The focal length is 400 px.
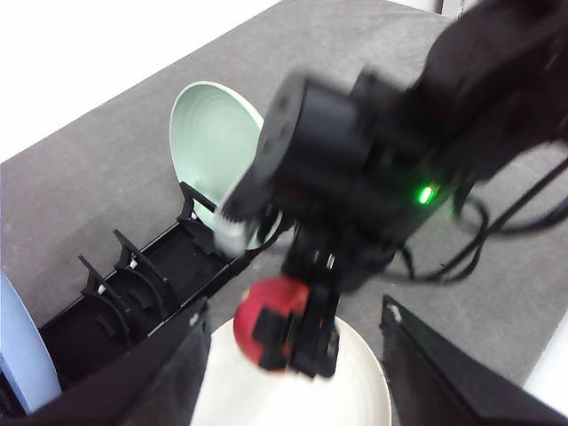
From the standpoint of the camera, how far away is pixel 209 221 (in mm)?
521

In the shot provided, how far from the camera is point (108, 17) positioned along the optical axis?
2.293 ft

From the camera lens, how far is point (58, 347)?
45.4cm

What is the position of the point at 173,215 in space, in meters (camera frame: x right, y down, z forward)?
(-0.173, 0.004, 0.574)

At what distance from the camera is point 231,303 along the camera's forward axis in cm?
47.9

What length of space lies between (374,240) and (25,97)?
684mm

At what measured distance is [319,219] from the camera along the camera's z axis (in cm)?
23.6

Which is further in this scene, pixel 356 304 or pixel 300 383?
pixel 356 304

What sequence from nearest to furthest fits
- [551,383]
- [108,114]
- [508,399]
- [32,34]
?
[508,399]
[551,383]
[32,34]
[108,114]

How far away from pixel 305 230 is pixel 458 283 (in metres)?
0.290

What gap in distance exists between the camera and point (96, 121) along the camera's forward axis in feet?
2.394

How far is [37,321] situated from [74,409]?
0.508 metres

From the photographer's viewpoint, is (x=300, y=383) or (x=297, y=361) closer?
(x=297, y=361)

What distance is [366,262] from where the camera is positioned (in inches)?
9.81

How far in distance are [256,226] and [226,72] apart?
61.7 centimetres

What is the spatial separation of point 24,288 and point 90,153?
252mm

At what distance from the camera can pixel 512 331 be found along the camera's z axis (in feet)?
1.397

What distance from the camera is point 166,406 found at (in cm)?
9.2

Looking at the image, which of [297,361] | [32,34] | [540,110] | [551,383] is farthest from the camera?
[32,34]

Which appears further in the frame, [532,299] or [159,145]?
[159,145]

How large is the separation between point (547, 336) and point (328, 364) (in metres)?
0.290

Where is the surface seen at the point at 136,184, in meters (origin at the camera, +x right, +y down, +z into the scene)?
(-0.244, -0.043, 0.619)

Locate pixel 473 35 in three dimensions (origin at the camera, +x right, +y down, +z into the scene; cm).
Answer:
(8.1, -8.1, 18.5)
